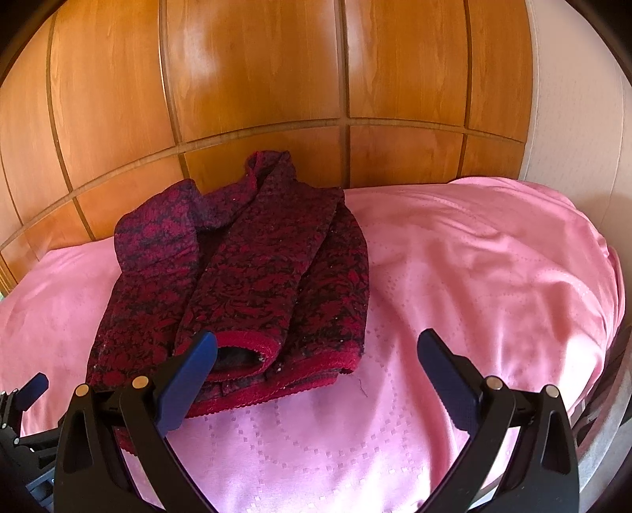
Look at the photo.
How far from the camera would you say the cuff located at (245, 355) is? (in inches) 6.7 in
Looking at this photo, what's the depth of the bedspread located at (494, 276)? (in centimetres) 29.7 cm
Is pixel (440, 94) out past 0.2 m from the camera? Yes
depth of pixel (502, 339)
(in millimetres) 218 mm
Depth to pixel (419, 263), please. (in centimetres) 33.3 cm
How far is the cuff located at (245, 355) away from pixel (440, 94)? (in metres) 0.769 m
